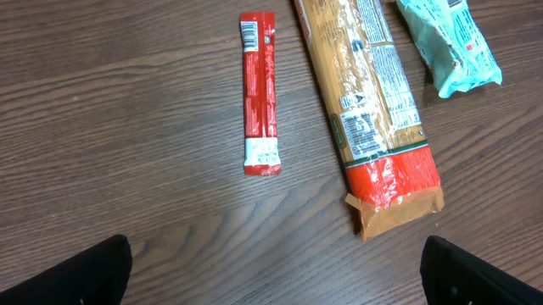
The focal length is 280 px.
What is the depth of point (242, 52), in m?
0.267
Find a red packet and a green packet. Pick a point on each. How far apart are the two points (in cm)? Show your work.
Red packet: at (263, 162), depth ≈ 25.0 cm
Green packet: at (451, 45), depth ≈ 26.5 cm
Offset in the image plane ≈ 21.4 cm
Depth offset = 26.5 - 25.0 = 1.5 cm
Distance = √(offset in the image plane² + depth offset²) = √(21.4² + 1.5²) = 21.5 cm
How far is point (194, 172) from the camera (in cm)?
24.6
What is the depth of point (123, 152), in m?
0.239
